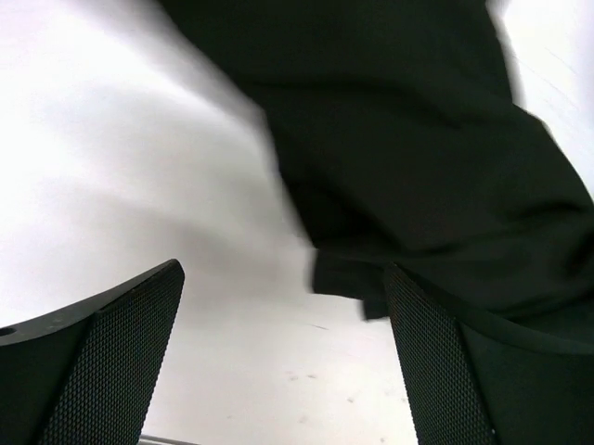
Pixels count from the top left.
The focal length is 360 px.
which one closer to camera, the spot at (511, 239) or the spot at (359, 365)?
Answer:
The spot at (511, 239)
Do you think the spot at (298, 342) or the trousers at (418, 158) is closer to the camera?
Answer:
The trousers at (418, 158)
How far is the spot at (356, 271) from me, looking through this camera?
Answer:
26.2 cm
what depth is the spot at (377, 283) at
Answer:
26.5 cm
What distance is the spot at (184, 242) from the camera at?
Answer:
23.9 cm
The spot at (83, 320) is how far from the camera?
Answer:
8.5 cm
